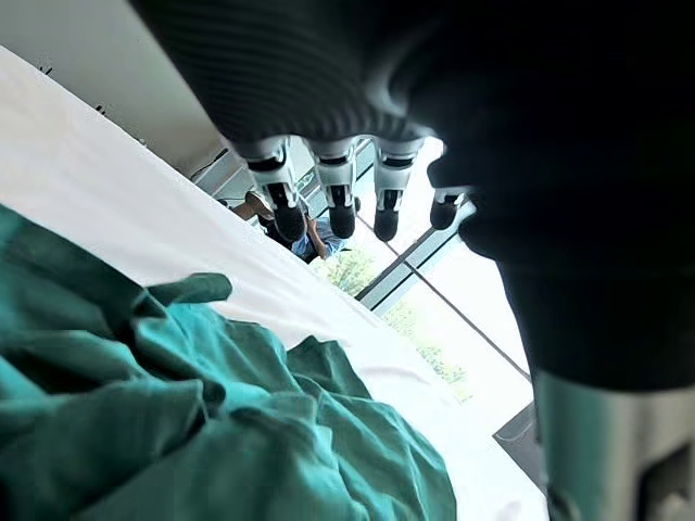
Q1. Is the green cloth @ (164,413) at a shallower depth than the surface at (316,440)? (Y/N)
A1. Y.

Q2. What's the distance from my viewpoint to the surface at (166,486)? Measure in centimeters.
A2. 9.9 cm.

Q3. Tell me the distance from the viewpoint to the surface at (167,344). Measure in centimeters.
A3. 16.4 cm.

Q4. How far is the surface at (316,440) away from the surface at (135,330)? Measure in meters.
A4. 0.103 m.

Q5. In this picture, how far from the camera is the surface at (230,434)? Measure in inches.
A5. 4.7 in.

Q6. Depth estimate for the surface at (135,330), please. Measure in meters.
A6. 0.162 m.

